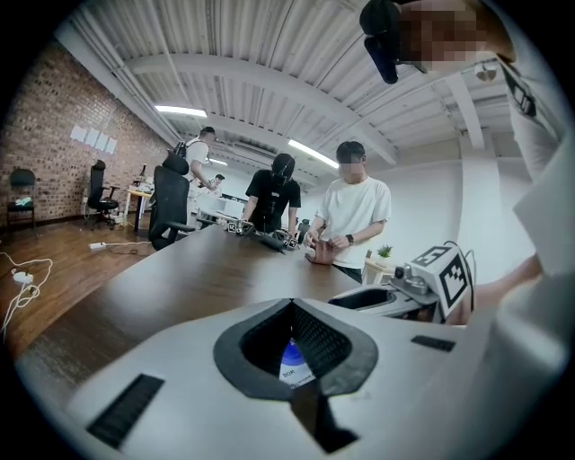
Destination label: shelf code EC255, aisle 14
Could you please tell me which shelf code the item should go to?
The item should go to shelf code EC255.

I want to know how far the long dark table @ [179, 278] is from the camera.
~0.8 feet

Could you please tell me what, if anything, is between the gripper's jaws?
A small object with a blue part and a pale, printed part can be seen between the gripper's dark jaws.

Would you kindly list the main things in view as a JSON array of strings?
["table", "people", "office chairs", "brick wall", "ceiling lights", "white cables", "green plant", "gripper", "device with a black and white marker"]

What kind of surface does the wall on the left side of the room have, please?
The wall on the left has a brown brick pattern.

